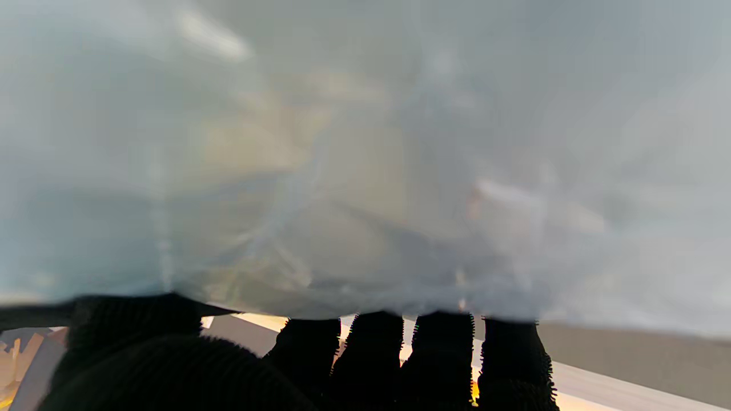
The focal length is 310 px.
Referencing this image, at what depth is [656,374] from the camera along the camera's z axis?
1.078 ft

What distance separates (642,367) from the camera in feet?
1.097

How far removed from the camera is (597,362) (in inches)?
13.69

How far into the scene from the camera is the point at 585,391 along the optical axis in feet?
1.114

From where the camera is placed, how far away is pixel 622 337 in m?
0.352

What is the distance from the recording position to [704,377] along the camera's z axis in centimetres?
31.6

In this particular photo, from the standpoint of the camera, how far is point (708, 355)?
322 millimetres

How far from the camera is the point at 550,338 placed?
0.371m

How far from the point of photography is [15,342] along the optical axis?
1.932 feet
